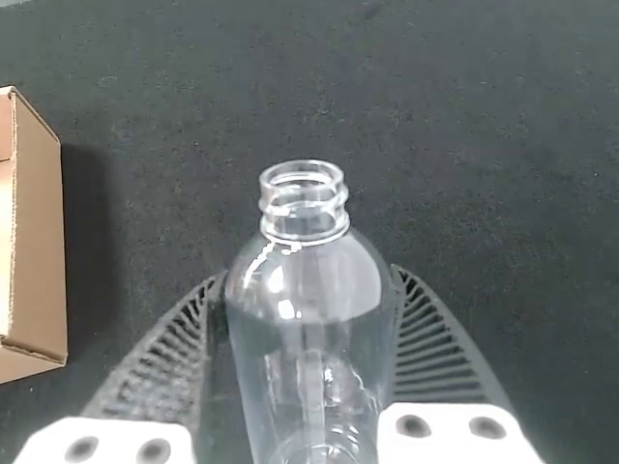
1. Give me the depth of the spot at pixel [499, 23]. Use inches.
12.2
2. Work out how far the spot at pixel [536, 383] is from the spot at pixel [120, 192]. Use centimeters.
25.5
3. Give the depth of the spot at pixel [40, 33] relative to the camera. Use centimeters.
35.8
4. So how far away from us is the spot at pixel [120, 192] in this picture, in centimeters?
27.8
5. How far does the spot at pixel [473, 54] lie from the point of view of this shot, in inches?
11.8
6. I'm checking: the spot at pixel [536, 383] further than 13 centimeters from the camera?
Yes.
